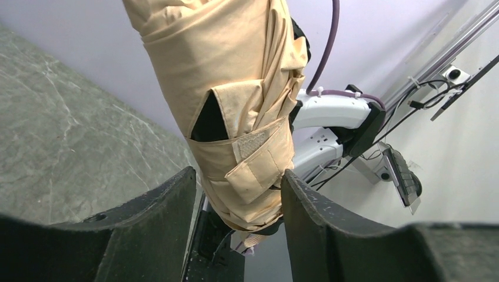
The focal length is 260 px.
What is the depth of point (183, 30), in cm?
8.3
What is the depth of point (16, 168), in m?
0.392
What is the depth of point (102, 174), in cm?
48.7
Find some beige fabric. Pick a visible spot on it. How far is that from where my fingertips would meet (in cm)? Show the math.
Where the fingertips would meet: at (238, 172), depth ≈ 14.9 cm
Beige fabric: at (224, 50), depth ≈ 9.1 cm
Forward = object depth − fingertip depth = 9.1 − 14.9 = -5.8 cm
Right of the fingertips ≈ -0.3 cm
Down from the fingertips ≈ -5.1 cm
Straight-line distance = √(forward² + right² + down²) = √((-5.8)² + (-0.3)² + (-5.1)²) = 7.7 cm
